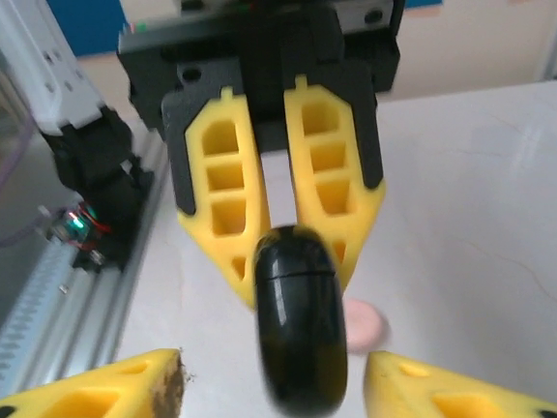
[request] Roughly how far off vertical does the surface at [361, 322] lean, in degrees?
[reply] about 85 deg
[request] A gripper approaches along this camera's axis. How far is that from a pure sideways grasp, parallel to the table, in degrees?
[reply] about 39 deg
